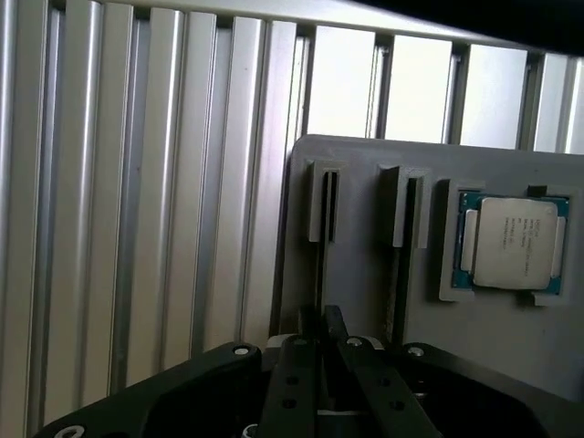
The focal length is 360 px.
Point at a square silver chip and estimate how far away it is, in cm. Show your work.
Pixel: (516, 239)
Edge pixels: (510, 288), (520, 198)
Size in the image = sqrt((520 - 510)^2 + (288 - 198)^2) = 91 px
Physical size ≈ 4.2 cm
Distance from the camera = focal length * physical size / size in the image = 360 * 4.2 / 91 = 16.6 cm
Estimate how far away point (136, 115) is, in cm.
17.8
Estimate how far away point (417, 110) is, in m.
0.182
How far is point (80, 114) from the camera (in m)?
0.175
